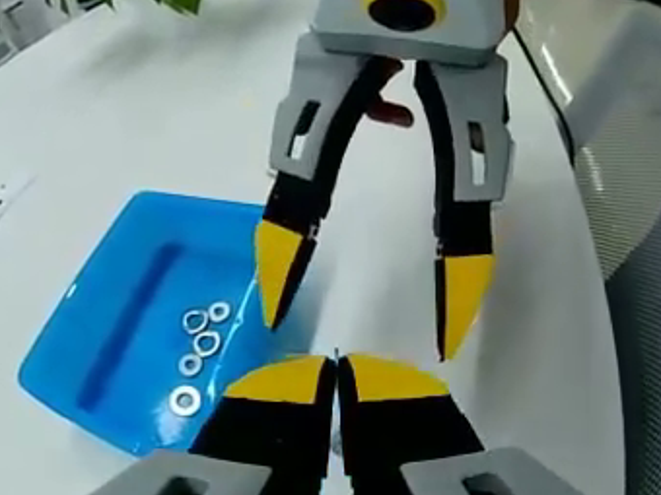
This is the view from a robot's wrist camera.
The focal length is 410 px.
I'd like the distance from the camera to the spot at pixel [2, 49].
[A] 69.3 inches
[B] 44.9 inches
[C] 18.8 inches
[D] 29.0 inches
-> A
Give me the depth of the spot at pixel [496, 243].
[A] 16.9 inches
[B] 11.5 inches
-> B
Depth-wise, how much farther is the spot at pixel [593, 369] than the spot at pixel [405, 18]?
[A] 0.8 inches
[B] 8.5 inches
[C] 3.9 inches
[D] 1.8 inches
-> C
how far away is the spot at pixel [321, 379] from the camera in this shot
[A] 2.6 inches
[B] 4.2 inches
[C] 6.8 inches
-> B
